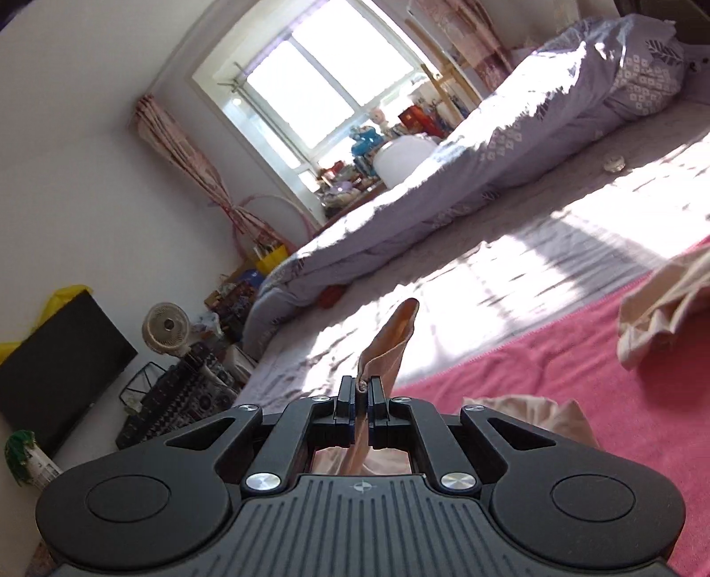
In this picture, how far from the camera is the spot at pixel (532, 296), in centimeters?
about 45.6 cm
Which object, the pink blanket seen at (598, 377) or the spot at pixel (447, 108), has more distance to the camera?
the spot at pixel (447, 108)
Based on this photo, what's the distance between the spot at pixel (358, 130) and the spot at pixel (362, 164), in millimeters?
about 327 mm
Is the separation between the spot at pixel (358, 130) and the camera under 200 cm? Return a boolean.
false
